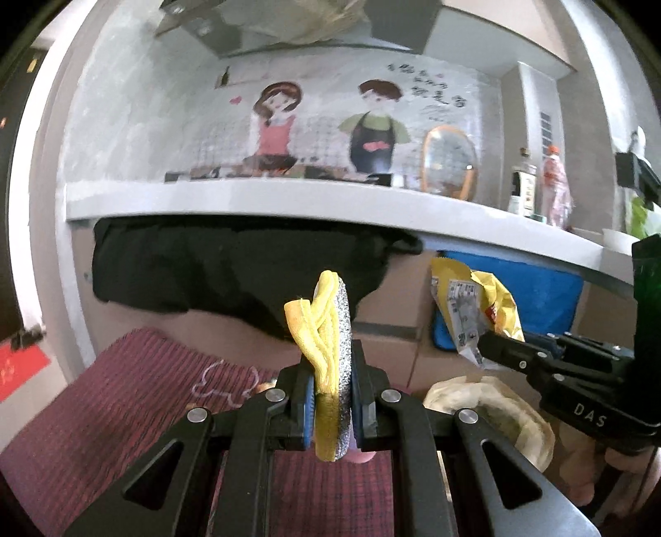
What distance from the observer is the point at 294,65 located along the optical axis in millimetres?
760

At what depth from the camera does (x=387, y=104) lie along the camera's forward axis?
0.78m

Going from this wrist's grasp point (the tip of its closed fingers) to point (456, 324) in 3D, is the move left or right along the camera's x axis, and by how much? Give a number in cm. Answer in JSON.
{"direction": "right", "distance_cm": 8.6}

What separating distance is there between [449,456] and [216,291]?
39.5 centimetres

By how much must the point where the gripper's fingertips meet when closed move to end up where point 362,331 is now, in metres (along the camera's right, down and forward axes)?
(0.053, 0.053, 0.288)

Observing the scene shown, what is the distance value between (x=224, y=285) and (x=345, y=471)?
12.68 inches

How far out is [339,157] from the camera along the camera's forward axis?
2.824 ft

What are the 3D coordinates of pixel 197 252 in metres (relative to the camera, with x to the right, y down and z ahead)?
(-0.223, -0.045, 0.380)

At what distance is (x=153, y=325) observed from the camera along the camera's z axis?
1.519ft

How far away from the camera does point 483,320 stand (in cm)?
14.4

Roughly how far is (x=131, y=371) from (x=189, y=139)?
997 mm

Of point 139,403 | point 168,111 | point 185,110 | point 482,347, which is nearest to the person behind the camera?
point 482,347

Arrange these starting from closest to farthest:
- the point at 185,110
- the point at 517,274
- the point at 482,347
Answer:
1. the point at 482,347
2. the point at 517,274
3. the point at 185,110

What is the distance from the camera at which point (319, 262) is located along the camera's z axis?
14.14 inches

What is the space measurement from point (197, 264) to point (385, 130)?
80.0 centimetres

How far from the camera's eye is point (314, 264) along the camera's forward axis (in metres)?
0.36

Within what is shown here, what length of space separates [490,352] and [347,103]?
3.186ft

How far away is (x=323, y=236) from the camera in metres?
0.36

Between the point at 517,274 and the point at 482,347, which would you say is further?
the point at 517,274

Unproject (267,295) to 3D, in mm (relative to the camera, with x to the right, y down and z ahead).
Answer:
(-90, 24, 355)

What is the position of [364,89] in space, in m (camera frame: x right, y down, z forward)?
(0.126, -0.729, 0.770)

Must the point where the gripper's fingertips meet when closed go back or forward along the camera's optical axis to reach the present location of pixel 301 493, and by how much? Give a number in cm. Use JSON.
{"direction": "forward", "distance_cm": 8.5}

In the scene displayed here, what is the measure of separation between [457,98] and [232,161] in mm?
951

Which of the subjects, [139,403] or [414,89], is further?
[414,89]

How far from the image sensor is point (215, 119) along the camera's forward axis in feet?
2.79

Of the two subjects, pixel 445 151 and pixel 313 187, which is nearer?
pixel 313 187

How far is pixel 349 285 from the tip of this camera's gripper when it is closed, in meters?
0.22
